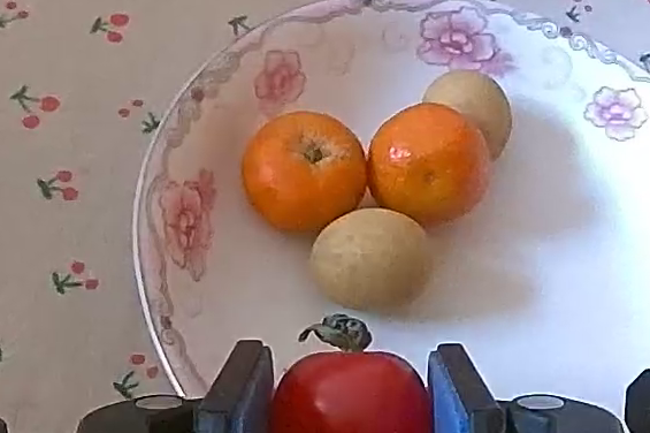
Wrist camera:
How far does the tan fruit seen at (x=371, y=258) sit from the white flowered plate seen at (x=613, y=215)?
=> 9 centimetres
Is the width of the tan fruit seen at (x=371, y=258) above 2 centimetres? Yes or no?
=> yes
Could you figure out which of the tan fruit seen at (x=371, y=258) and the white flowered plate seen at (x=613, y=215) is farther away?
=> the white flowered plate
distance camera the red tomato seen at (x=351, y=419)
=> 13 centimetres
